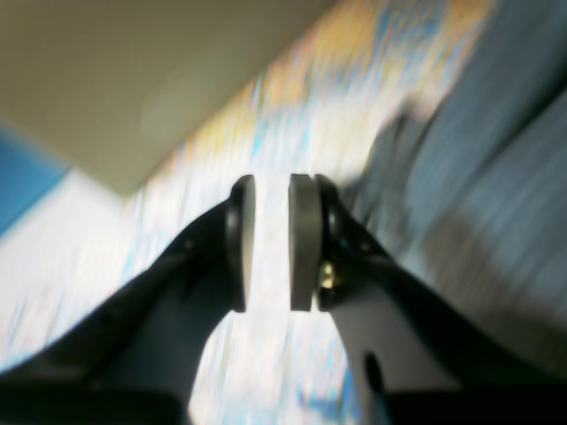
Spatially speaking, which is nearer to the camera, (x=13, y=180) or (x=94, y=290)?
(x=94, y=290)

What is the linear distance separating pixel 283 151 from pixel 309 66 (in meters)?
0.151

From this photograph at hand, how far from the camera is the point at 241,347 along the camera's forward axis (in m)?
0.361

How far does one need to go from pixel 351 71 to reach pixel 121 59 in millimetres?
303

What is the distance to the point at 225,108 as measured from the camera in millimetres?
508

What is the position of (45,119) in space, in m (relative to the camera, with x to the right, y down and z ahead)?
(-0.287, -0.112, 0.385)

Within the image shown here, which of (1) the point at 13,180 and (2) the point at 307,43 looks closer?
(2) the point at 307,43

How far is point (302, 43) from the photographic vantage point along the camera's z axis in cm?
51.9

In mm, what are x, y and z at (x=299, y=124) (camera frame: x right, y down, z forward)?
(22, -124, 455)

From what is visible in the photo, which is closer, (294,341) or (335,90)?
(294,341)

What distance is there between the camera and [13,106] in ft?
1.186

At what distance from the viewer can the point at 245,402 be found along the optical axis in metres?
0.332

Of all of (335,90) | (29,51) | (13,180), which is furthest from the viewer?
(13,180)

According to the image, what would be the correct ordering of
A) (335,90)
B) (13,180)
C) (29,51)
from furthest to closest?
(13,180)
(335,90)
(29,51)

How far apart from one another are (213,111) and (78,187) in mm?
312

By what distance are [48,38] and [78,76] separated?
0.045 m

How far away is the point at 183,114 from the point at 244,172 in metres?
0.129

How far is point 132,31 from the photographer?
0.383 meters

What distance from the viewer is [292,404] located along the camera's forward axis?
1.043 feet

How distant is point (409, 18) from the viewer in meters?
0.456

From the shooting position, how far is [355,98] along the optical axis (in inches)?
17.05

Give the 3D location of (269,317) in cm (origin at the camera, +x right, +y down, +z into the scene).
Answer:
(-1.6, 12.1, 36.6)

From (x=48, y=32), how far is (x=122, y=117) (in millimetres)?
117
